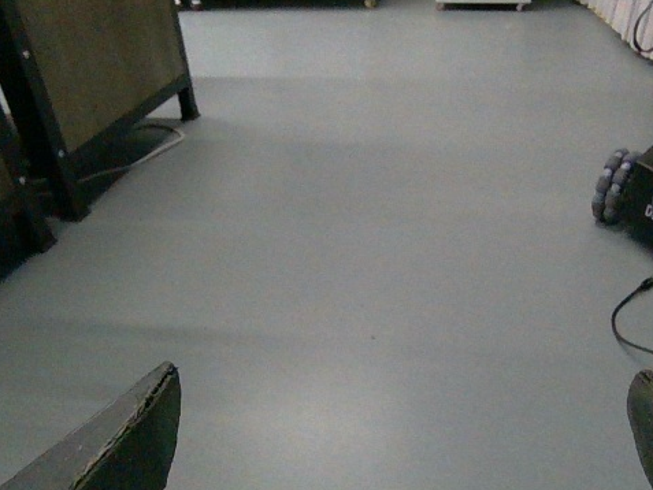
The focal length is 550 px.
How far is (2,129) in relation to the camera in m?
1.054

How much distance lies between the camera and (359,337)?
891mm

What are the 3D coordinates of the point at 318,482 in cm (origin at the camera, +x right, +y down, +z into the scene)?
(-1.0, 29.9, 67.6)

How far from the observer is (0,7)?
104.3cm

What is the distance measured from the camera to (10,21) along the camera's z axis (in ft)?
3.475

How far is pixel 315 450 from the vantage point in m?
0.715

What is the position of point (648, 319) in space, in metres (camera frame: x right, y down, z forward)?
(0.540, 0.125, 0.876)

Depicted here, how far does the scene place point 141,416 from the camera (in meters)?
0.084

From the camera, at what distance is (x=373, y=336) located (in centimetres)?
89.2

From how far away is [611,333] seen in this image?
33.74 inches

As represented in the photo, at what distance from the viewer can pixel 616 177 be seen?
1.064m
